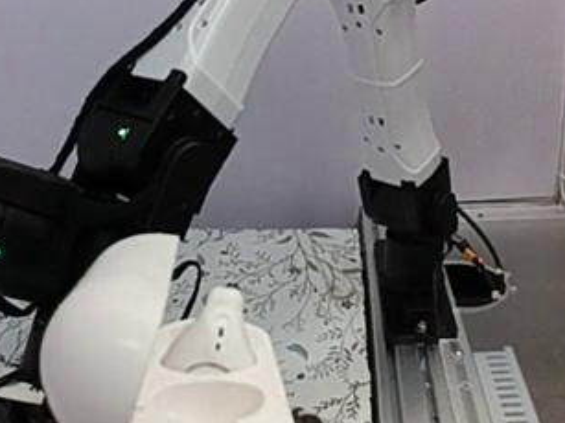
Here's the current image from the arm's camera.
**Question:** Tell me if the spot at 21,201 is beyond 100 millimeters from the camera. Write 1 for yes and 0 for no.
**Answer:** 1

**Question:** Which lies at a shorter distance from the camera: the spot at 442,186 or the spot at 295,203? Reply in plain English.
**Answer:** It's the spot at 442,186.

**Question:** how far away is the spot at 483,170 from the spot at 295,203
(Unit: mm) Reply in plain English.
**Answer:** Roughly 260 millimeters in a straight line.

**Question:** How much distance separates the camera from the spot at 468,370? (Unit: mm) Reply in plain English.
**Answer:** I'd estimate 530 millimeters.

